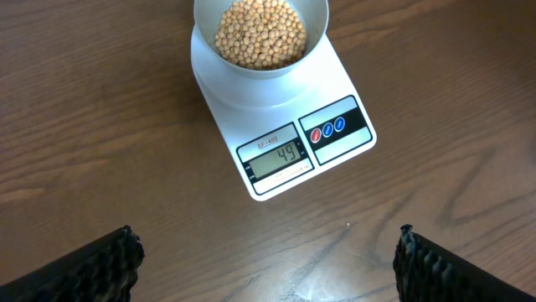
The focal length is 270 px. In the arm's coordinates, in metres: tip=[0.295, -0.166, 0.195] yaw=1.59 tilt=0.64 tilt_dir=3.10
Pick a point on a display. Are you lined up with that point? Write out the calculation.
Display: at (278, 155)
Going straight down, the gripper lands at: (259, 216)
Gap right in the picture ≈ 0.018 m
Gap up in the picture ≈ 0.064 m
Picture right, in the arm's axes = (cos(yaw), sin(yaw)) = (cos(1.59), sin(1.59)) = (-0.019, 1.000)
Picture up, in the arm's axes = (-sin(yaw), cos(yaw)) = (-1.000, -0.019)
Move = gap right × picture right + gap up × picture up = 0.018 × (-0.019, 1.000) + 0.064 × (-1.000, -0.019) = (-0.064, 0.017) m
New position = tip + move = (0.295, -0.166) + (-0.064, 0.017) = (0.231, -0.149) m
Distance to move = √((-0.064)² + 0.017²) = 0.066 m
Lined up (within 0.02 m)? 0.066 ≥ 0.02, so no
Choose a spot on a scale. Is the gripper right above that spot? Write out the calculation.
Scale: at (219, 101)
Going straight down, the gripper lands at: (259, 216)
Gap right in the picture ≈ -0.045 m
Gap up in the picture ≈ 0.119 m
Picture right, in the arm's axes = (cos(yaw), sin(yaw)) = (cos(1.59), sin(1.59)) = (-0.019, 1.000)
Picture up, in the arm's axes = (-sin(yaw), cos(yaw)) = (-1.000, -0.019)
Move = gap right × picture right + gap up × picture up = -0.045 × (-0.019, 1.000) + 0.119 × (-1.000, -0.019) = (-0.118, -0.047) m
New position = tip + move = (0.295, -0.166) + (-0.118, -0.047) = (0.177, -0.213) m
Distance to move = √((-0.118)² + (-0.047)²) = 0.127 m
Lined up (within 0.02 m)? 0.127 ≥ 0.02, so no
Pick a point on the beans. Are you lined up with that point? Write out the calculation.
Beans: at (261, 33)
Going straight down, the gripper lands at: (259, 216)
Gap right in the picture ≈ -0.003 m
Gap up in the picture ≈ 0.178 m
Picture right, in the arm's axes = (cos(yaw), sin(yaw)) = (cos(1.59), sin(1.59)) = (-0.019, 1.000)
Picture up, in the arm's axes = (-sin(yaw), cos(yaw)) = (-1.000, -0.019)
Move = gap right × picture right + gap up × picture up = -0.003 × (-0.019, 1.000) + 0.178 × (-1.000, -0.019) = (-0.178, -0.006) m
New position = tip + move = (0.295, -0.166) + (-0.178, -0.006) = (0.117, -0.172) m
Distance to move = √((-0.178)² + (-0.006)²) = 0.178 m
Lined up (within 0.02 m)? 0.178 ≥ 0.02, so no
